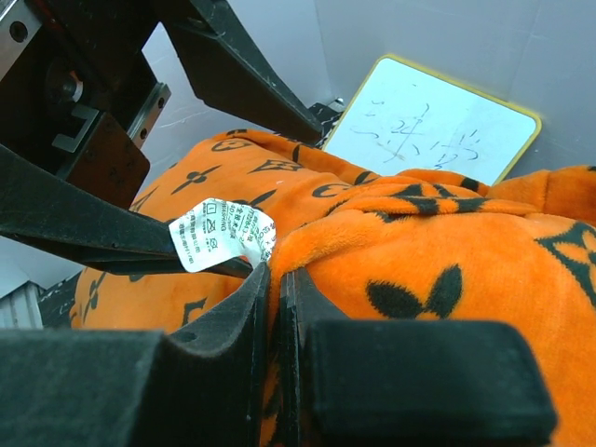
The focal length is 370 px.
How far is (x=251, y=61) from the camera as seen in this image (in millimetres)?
165

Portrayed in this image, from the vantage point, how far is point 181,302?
9.63 inches

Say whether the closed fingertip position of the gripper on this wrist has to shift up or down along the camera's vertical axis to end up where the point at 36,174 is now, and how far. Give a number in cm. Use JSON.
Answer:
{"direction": "up", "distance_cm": 3.2}

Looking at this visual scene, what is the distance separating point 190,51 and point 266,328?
131 millimetres

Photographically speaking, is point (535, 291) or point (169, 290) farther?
point (169, 290)

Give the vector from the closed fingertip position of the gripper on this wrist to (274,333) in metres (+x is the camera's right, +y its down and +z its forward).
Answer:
(0.000, 0.020, -0.023)

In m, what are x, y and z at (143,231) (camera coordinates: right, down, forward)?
(-0.058, 0.002, 0.136)

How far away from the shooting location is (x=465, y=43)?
0.50 m

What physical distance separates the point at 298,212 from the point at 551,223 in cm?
15.1

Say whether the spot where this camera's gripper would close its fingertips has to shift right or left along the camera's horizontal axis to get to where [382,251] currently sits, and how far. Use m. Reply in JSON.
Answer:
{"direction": "right", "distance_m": 0.047}

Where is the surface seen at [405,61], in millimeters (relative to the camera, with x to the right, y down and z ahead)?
(179, -277, 610)

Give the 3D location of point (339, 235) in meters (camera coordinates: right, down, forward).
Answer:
(0.018, 0.004, 0.165)

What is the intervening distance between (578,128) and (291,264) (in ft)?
1.59

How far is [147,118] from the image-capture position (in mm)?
175

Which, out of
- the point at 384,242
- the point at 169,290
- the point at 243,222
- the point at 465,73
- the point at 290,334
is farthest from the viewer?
the point at 465,73

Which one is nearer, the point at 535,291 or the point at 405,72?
the point at 535,291

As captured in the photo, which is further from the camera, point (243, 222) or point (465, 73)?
point (465, 73)

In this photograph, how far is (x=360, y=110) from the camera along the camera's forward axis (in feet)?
2.13

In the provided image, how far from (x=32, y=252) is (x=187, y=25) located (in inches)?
26.96

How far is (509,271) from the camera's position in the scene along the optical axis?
0.17 meters

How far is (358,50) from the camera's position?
69.1 cm

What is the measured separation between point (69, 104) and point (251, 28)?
60.1 centimetres

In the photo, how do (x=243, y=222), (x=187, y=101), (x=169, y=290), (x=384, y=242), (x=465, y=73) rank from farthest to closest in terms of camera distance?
(x=187, y=101) > (x=465, y=73) > (x=169, y=290) > (x=384, y=242) > (x=243, y=222)

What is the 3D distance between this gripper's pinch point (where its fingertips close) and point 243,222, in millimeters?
23

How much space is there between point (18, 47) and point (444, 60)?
1.868ft

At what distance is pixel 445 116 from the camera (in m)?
0.55

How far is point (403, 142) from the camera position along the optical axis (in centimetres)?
58.8
